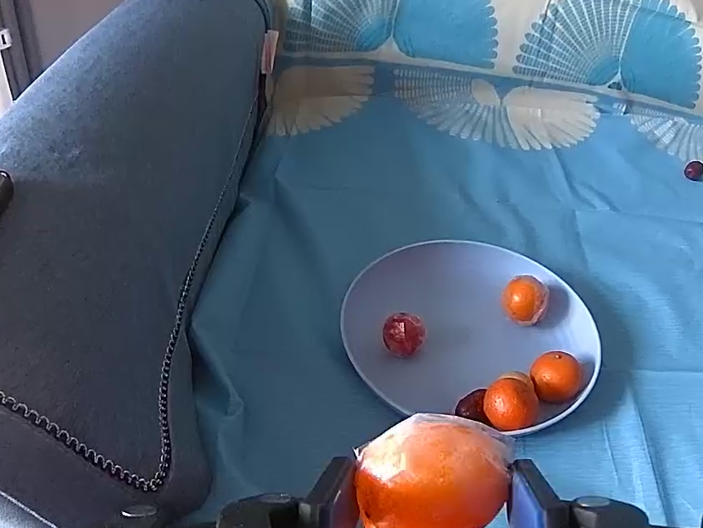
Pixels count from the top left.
Who's closer to the camera, the plate at (451, 284) or the fruit at (557, 374)?
[A] the fruit [B] the plate
A
For a two-finger grasp, how wide is the fruit at (557, 374)?
[A] 1.5 in [B] 0.7 in
A
Using depth, how far is the fruit at (557, 374) from the plate at (451, 284)?
[A] 1.5 in [B] 2.8 in [C] 5.1 in
C
